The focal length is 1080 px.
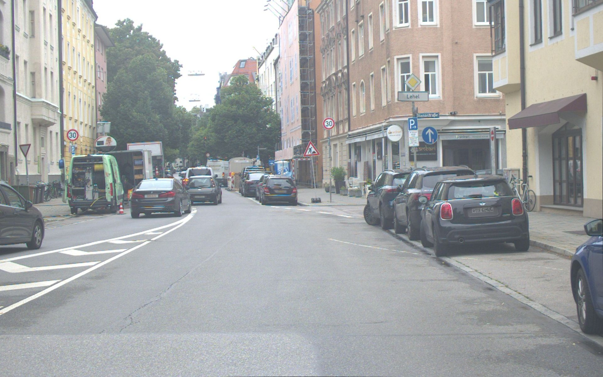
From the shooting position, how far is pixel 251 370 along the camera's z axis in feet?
28.0

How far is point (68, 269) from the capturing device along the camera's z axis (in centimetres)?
1778

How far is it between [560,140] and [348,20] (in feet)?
142

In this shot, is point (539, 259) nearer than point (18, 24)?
Yes

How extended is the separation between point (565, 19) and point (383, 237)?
9477mm

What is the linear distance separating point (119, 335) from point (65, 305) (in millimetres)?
2596

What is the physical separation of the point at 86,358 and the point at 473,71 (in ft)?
146

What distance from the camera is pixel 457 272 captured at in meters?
17.1

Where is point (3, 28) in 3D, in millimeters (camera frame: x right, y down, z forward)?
(-14870, -7797, 54015)

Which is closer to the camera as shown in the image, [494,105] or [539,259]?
[539,259]

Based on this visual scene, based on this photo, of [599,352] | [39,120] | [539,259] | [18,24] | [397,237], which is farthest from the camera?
[39,120]

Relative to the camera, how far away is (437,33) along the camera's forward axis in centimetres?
5119

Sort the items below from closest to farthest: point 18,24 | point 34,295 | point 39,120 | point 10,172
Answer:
point 34,295
point 10,172
point 18,24
point 39,120

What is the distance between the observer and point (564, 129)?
31861 millimetres

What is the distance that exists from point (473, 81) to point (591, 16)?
25635 millimetres

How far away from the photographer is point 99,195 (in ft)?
154

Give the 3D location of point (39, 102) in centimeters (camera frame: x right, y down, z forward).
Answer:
(-1476, -461, 6108)

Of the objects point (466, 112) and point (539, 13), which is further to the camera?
point (466, 112)

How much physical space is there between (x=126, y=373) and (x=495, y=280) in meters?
8.44

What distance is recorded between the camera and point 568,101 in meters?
30.6

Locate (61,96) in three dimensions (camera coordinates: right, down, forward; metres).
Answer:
(-14.53, -5.33, 65.61)

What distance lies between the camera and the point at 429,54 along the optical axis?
51.2m

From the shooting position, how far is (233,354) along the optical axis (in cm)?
932
